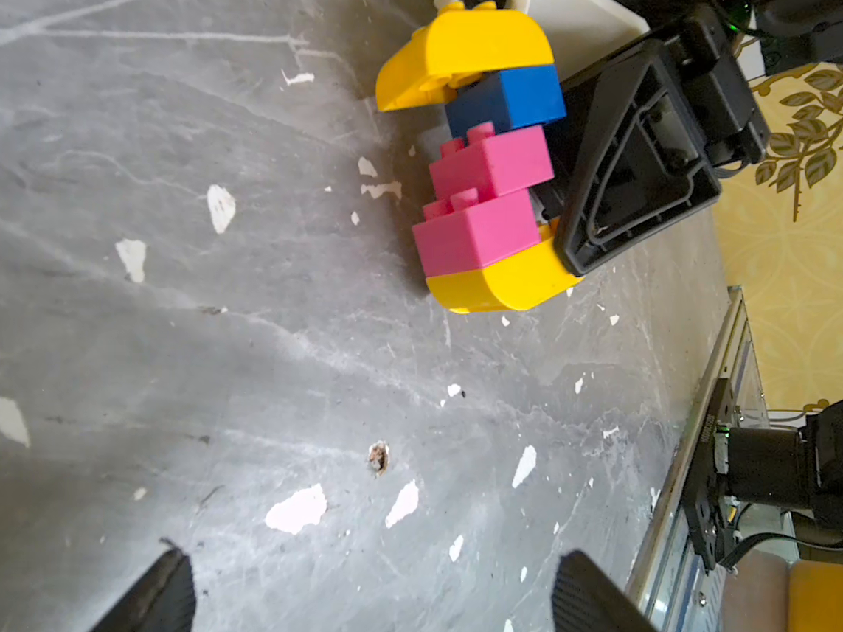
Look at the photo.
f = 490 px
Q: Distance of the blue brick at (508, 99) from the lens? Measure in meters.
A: about 0.171 m
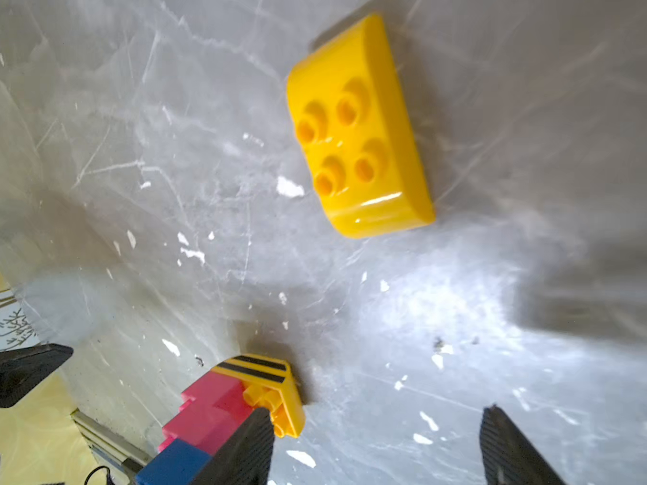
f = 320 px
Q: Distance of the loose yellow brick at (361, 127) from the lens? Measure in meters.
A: about 0.099 m
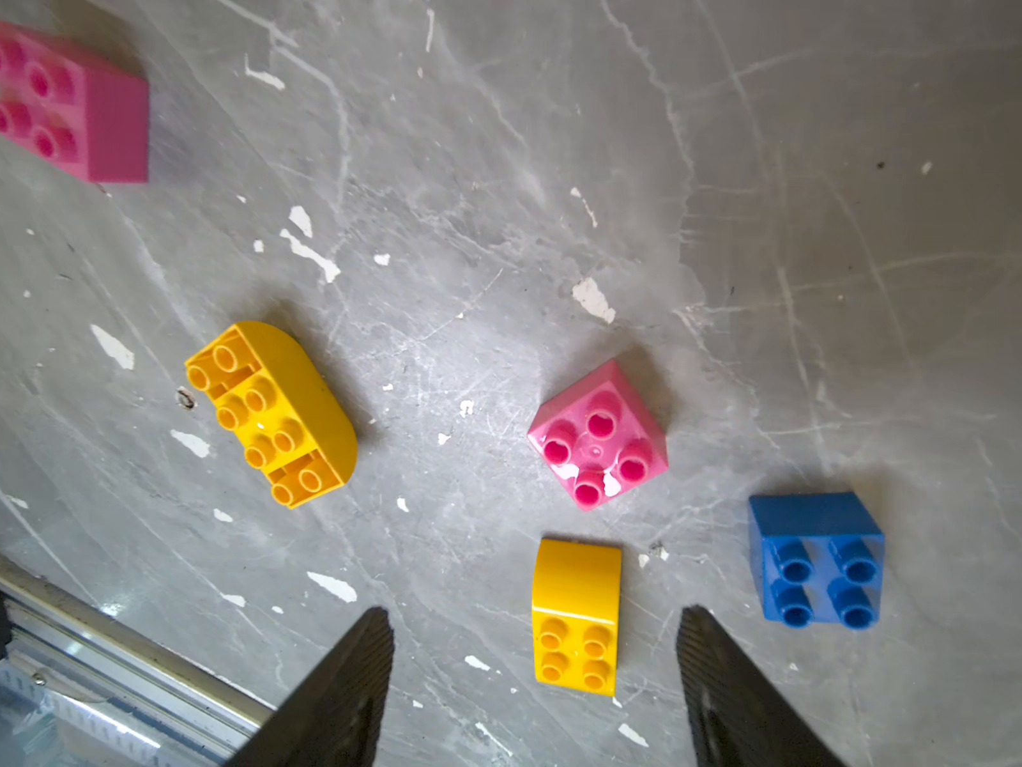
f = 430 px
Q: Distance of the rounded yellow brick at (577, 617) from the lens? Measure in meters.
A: about 0.157 m
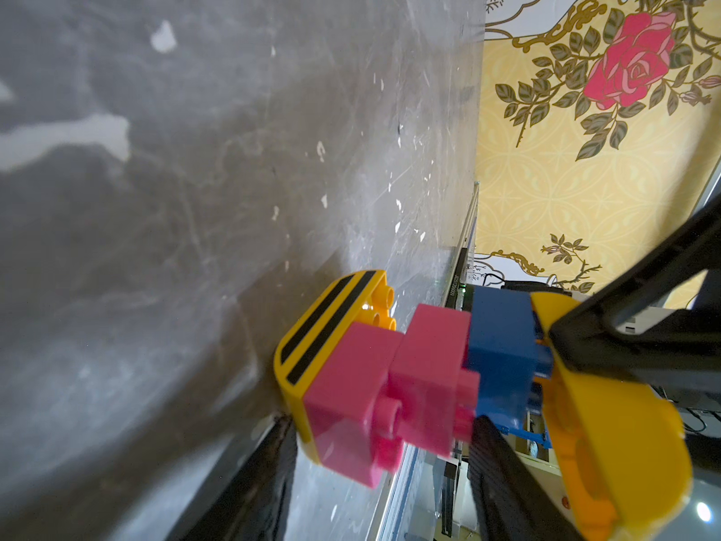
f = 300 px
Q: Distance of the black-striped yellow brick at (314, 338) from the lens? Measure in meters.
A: about 0.097 m
